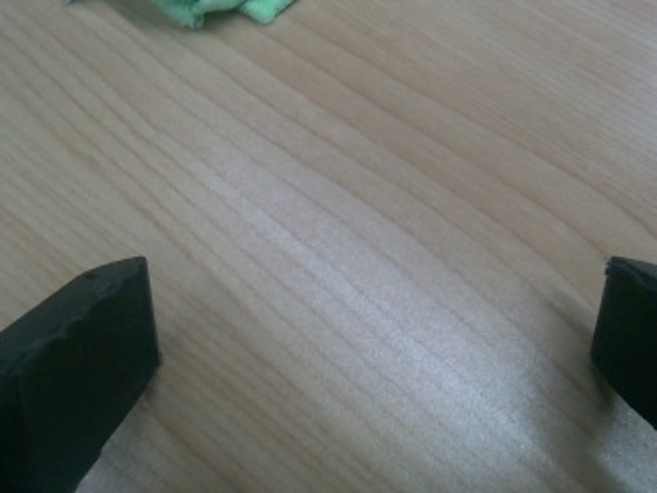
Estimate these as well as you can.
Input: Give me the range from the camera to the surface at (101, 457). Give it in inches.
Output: Around 3.4 inches.
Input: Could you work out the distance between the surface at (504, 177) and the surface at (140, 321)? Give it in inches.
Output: Around 3.6 inches.
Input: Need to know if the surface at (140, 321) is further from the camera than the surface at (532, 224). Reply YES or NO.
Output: NO.
